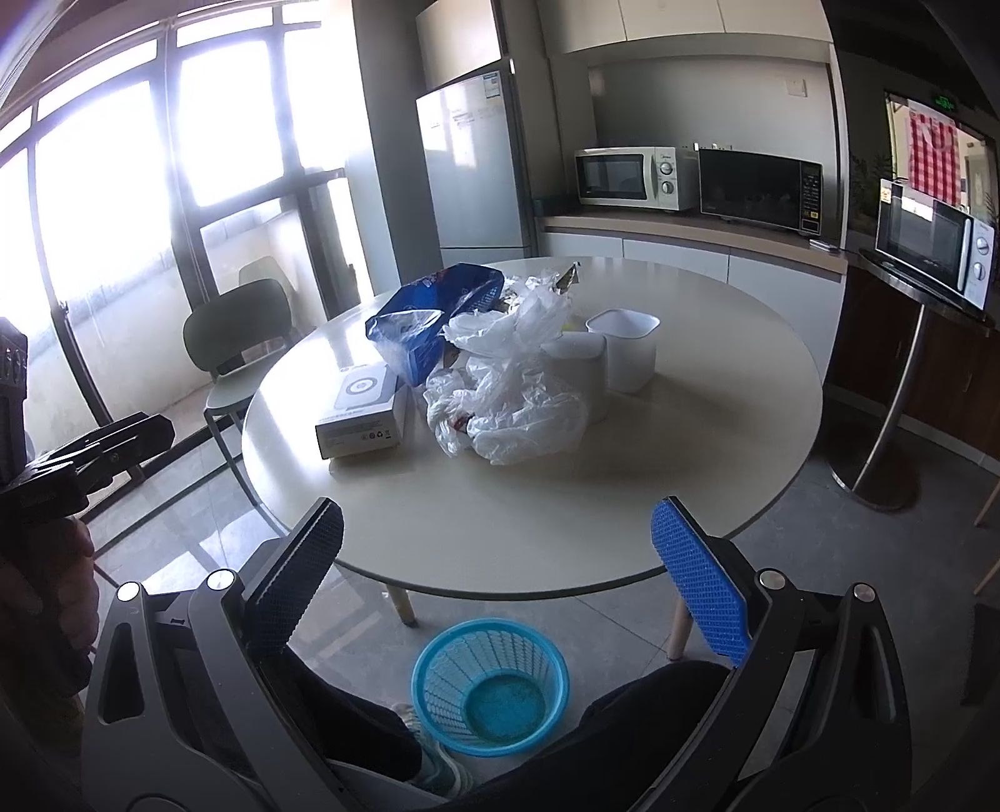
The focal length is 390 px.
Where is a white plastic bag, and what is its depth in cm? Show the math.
Pixel: (505, 407)
Edge pixels: (489, 312), (516, 462)
Size in the image = sqrt((516 - 489)^2 + (462 - 312)^2) = 152 px
True size: about 11.6 cm
Depth = focal length * true size / size in the image = 390 * 11.6 / 152 = 29.8 cm
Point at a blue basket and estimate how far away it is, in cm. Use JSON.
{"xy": [491, 686], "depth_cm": 68.7}
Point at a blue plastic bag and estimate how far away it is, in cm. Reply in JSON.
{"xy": [404, 331], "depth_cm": 35.7}
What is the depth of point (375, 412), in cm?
32.2
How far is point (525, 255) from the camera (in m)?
1.593
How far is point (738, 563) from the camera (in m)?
0.073
